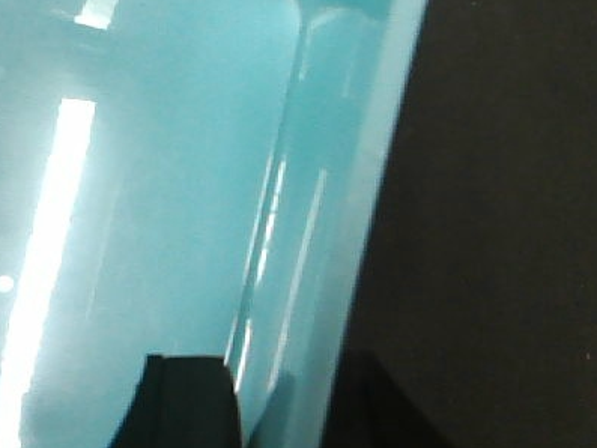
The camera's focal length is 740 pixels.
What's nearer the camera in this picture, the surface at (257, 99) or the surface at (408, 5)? Weighing the surface at (257, 99) against the surface at (408, 5) for camera distance, the nearer is the surface at (408, 5).
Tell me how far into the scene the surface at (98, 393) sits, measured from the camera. From the lens, the surface at (98, 393) is about 180 millimetres away.
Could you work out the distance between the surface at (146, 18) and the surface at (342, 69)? The straight-line distance between the surface at (146, 18) and the surface at (342, 69) is 74 millimetres.
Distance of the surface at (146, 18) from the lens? The z-distance from the camera to the surface at (146, 18) is 188 millimetres.
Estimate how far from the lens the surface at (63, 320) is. The surface at (63, 320) is at a depth of 181 millimetres.
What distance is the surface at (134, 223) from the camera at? From where the picture was taken, the surface at (134, 223) is about 186 millimetres away.
